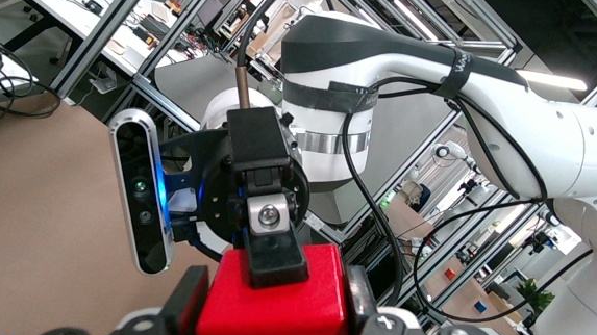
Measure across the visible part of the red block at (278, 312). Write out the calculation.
Actual span ≈ 4.5 cm
Endpoints: (202, 312), (345, 312)
Span in the image = 345 − 202 = 143 px
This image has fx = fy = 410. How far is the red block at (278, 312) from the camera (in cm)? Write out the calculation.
Depth = focal length × actual span ÷ span in the image = 410 × 4.5 ÷ 143 = 12.9 cm
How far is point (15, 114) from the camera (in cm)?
90.5
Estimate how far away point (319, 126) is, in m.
0.417
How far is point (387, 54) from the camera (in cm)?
40.8
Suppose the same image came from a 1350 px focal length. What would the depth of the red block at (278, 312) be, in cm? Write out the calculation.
Depth = focal length × actual span ÷ span in the image = 1350 × 4.5 ÷ 143 = 42.5 cm
